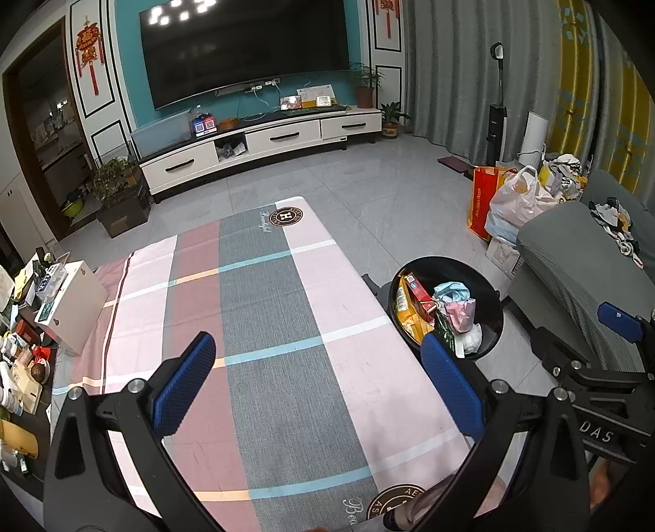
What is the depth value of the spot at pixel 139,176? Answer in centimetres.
153.3 cm
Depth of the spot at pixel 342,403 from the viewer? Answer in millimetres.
296 mm
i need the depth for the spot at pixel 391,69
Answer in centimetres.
190.3 cm
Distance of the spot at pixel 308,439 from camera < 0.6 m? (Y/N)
Y
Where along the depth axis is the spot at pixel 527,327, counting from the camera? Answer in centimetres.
73.1 cm
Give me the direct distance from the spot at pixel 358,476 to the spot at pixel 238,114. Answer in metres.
2.257 m
